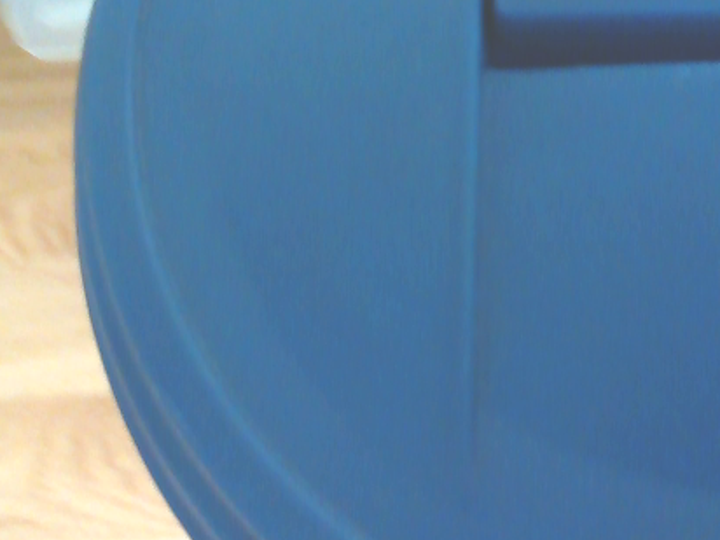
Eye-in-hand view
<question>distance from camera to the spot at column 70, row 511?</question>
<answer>Estimated at 14.5 inches.</answer>
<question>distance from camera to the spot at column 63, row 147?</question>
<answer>Estimated at 15.7 inches.</answer>
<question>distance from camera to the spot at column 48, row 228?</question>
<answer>Estimated at 15.4 inches.</answer>
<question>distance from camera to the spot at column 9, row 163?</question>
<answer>Estimated at 15.6 inches.</answer>
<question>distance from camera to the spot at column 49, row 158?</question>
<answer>Estimated at 15.6 inches.</answer>
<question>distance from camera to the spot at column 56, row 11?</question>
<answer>Estimated at 13.9 inches.</answer>
